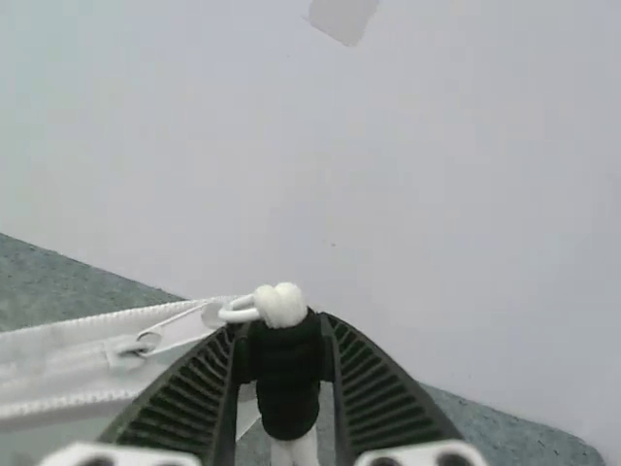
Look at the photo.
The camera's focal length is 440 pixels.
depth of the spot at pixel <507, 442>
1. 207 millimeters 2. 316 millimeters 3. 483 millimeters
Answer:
3
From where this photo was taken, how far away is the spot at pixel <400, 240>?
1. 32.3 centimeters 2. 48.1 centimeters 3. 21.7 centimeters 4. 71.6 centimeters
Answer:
2
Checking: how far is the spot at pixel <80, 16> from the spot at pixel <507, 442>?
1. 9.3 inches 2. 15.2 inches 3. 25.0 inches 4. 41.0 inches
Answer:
3
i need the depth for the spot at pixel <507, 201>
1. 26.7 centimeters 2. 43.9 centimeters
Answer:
2
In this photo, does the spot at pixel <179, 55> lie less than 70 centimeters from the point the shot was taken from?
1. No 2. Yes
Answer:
2
